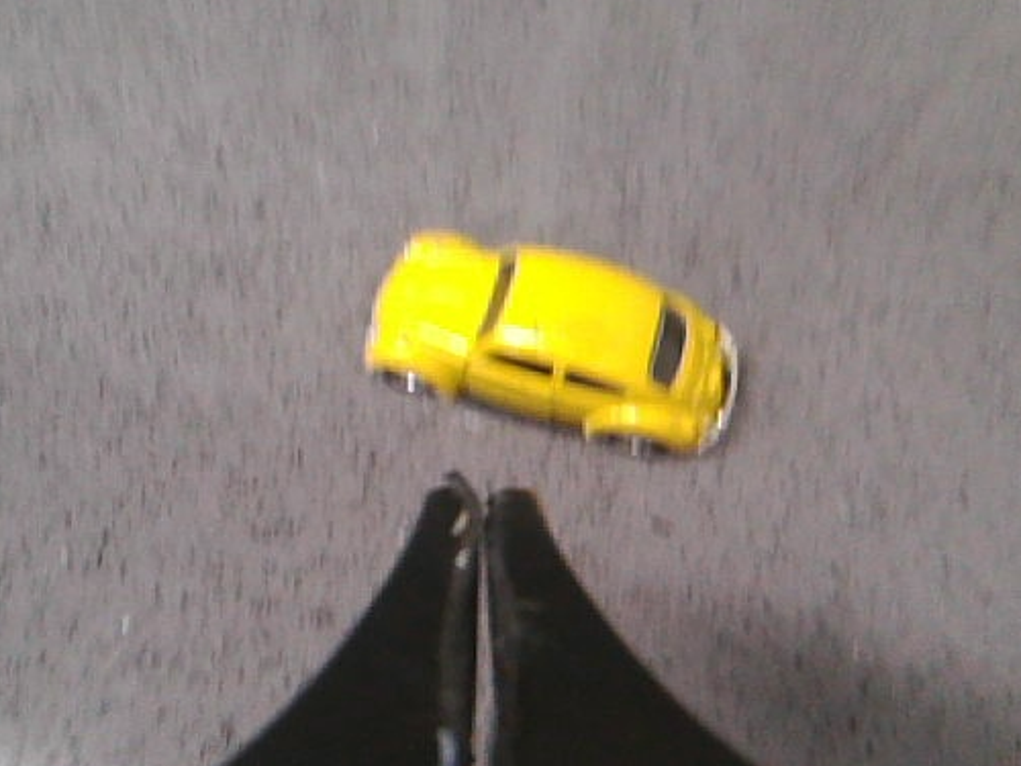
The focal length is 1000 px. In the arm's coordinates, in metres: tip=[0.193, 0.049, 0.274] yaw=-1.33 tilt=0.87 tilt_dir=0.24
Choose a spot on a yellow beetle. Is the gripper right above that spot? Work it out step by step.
Yellow beetle: at (550, 333)
Going straight down, the gripper lands at: (484, 721)
Offset right in the picture ≈ 0.021 m
Offset up in the picture ≈ 0.093 m
Picture right, in the arm's axes = (cos(yaw), sin(yaw)) = (cos(-1.33), sin(-1.33)) = (0.238, -0.971)
Picture up, in the arm's axes = (-sin(yaw), cos(yaw)) = (0.971, 0.238)
Move = offset right * picture right + offset up * picture up = 0.021 * (0.238, -0.971) + 0.093 * (0.971, 0.238) = (0.095, 0.002) m
New position = tip + move = (0.193, 0.049) + (0.095, 0.002) = (0.288, 0.051) m
Length of the move = sqrt(0.095^2 + 0.002^2) = 0.095 m
Lined up (within 0.02 m)? 0.095 >= 0.02, so no
